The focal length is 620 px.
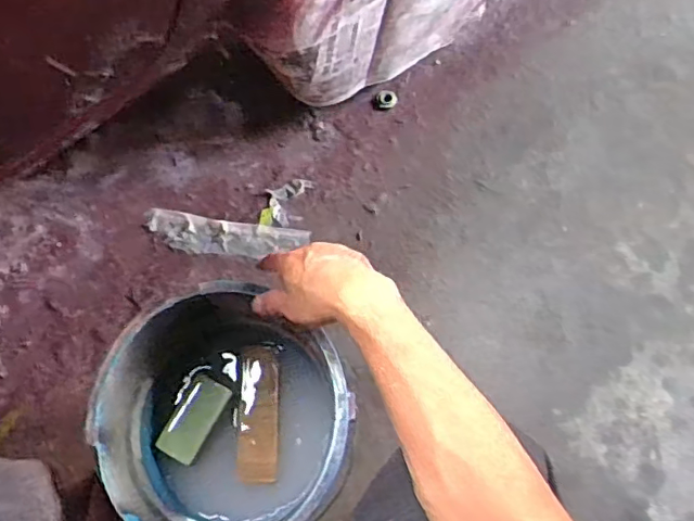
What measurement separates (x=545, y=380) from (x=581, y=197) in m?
0.267

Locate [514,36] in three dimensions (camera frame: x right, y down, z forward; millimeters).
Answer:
(271, -362, 1000)

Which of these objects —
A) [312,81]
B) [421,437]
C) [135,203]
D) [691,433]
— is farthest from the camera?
[135,203]

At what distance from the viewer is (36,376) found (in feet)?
2.876

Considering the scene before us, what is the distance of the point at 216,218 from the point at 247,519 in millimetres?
440

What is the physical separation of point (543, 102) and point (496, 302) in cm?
34.1

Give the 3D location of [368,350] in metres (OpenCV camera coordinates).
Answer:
(0.017, 0.072, 0.501)

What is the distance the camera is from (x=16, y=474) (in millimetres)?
599

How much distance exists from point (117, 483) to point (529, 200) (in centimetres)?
63.6

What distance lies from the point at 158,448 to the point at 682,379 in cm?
61.9

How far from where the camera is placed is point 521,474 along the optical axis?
1.415 feet

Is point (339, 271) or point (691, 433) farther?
point (691, 433)

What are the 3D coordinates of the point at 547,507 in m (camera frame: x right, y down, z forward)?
(0.135, 0.167, 0.418)

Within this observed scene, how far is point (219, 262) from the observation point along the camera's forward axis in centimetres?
93.1

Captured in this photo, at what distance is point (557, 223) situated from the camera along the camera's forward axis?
2.849 ft

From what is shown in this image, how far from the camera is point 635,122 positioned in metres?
0.882

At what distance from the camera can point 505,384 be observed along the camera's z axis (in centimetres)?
77.7

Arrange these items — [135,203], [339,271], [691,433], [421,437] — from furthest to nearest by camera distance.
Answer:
[135,203]
[691,433]
[339,271]
[421,437]

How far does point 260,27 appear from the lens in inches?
29.13

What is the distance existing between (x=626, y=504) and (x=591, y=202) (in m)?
0.390

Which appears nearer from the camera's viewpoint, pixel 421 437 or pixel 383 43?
pixel 421 437

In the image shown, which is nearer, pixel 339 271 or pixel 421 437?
pixel 421 437

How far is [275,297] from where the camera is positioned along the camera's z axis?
59.8 cm
